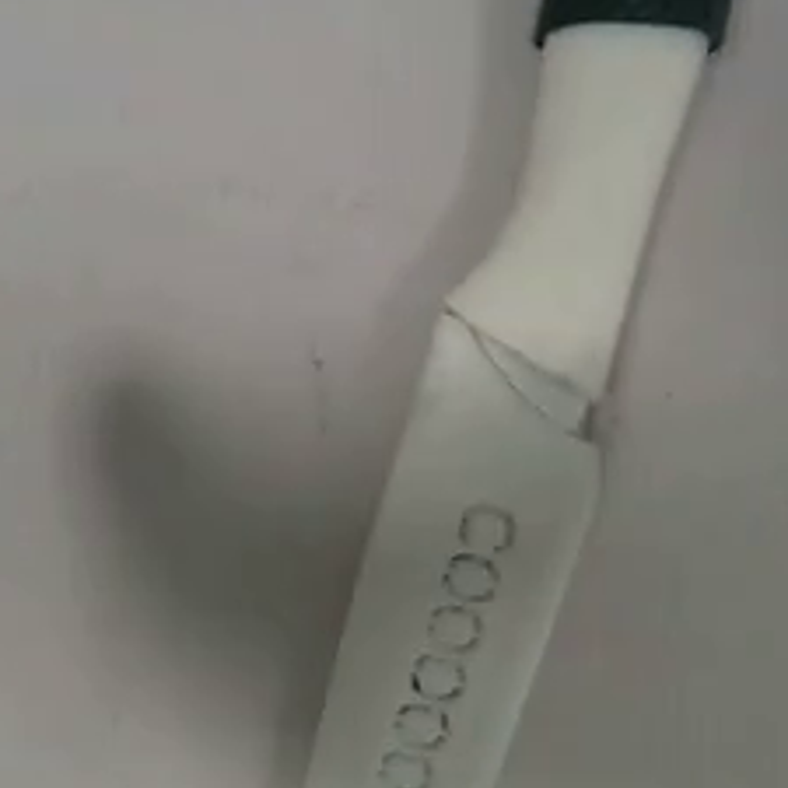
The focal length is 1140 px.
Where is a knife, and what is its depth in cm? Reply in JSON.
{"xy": [495, 471], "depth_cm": 17.9}
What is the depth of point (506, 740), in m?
0.179
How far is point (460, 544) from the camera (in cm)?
18.0
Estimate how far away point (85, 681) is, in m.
0.190
